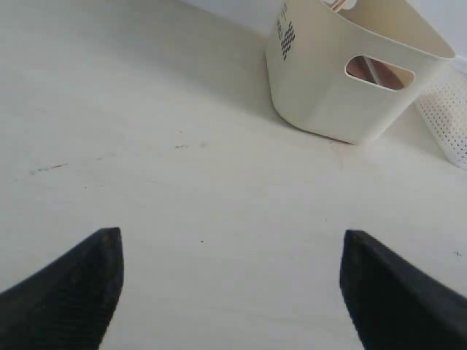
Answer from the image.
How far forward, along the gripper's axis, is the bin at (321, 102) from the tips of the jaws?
about 314 mm
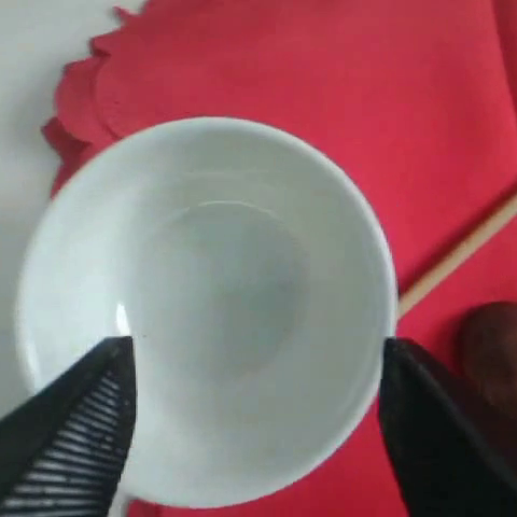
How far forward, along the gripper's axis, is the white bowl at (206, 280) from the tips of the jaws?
about 107 mm
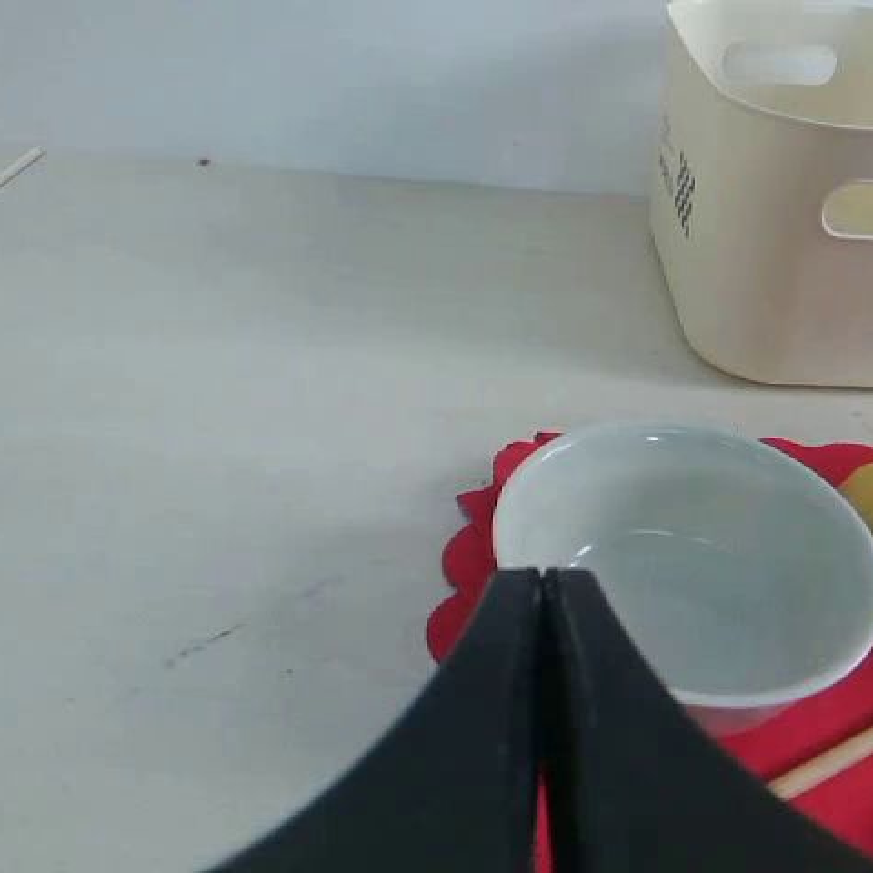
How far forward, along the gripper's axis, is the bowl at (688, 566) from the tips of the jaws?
about 195 mm
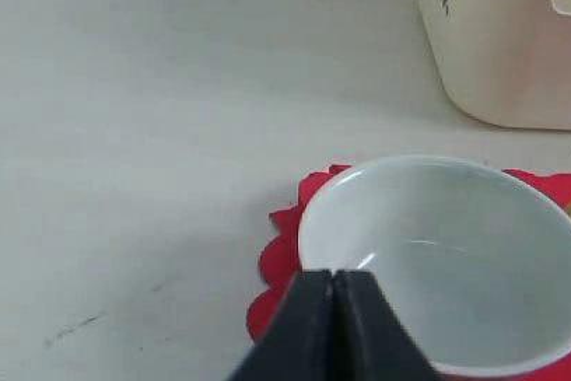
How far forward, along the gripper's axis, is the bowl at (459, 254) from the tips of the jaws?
about 205 mm
